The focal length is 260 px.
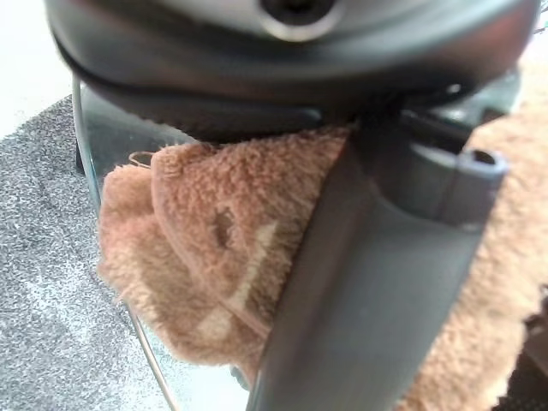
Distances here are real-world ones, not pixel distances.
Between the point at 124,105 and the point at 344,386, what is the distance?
0.272ft

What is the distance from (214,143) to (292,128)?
24 millimetres

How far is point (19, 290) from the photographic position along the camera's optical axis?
40.6 cm

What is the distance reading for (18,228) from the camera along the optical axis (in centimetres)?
41.4

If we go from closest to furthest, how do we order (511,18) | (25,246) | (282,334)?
(511,18), (282,334), (25,246)

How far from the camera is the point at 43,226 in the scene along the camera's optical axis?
436 mm

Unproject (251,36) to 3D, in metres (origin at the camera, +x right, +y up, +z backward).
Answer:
(-0.006, 0.030, -0.043)

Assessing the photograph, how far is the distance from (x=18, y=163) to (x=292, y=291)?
576 mm

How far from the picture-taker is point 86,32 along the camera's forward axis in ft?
0.153

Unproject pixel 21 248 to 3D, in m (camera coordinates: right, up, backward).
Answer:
(-0.432, -0.052, -0.415)

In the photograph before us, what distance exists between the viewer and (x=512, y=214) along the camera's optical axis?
6.2cm

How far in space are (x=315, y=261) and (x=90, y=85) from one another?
0.067 m

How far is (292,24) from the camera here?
4.2cm

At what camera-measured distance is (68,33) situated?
0.159 feet

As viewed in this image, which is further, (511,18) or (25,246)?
(25,246)

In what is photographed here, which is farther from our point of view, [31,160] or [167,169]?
[31,160]

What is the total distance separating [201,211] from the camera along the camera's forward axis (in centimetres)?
6.8
